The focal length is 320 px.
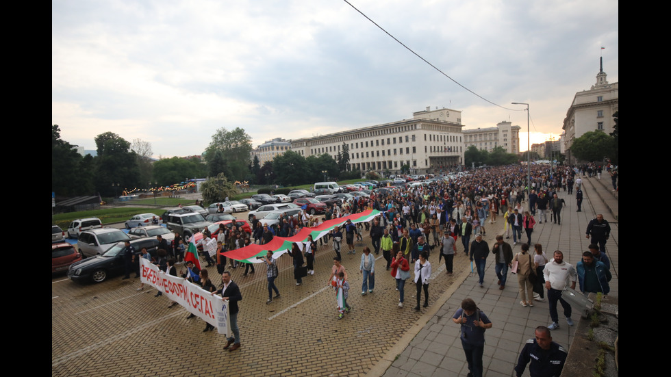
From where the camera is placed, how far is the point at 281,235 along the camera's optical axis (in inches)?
643

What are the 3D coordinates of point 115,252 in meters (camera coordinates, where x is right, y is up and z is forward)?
(-9.16, -2.65, 13.32)

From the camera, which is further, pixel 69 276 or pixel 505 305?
pixel 69 276

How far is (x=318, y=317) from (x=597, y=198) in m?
26.5

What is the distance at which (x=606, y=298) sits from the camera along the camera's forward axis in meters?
6.86

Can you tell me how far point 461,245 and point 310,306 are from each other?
8.60 metres

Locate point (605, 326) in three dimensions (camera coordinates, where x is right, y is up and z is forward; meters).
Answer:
(4.85, -2.48, 5.75)

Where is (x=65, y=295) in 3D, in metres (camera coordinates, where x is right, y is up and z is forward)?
(-9.78, -3.89, 11.59)

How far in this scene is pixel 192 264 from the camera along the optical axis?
959 cm

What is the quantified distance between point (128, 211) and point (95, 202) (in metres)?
13.0

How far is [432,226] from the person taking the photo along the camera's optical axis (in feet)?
46.9

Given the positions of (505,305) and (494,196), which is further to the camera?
(494,196)

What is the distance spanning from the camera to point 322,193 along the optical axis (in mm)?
42969

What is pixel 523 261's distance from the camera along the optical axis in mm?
7875

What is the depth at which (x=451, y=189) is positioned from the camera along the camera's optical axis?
27.9 metres

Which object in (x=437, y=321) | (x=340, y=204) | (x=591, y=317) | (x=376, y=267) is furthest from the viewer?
(x=340, y=204)

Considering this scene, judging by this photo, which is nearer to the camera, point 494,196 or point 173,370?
point 173,370

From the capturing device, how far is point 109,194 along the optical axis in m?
65.6

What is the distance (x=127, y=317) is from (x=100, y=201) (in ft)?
182

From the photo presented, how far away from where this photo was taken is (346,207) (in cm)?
2056

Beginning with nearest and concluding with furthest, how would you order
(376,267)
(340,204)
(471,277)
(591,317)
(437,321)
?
(591,317) < (437,321) < (471,277) < (376,267) < (340,204)

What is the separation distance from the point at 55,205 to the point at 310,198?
35577 mm

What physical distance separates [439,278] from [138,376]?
333 inches
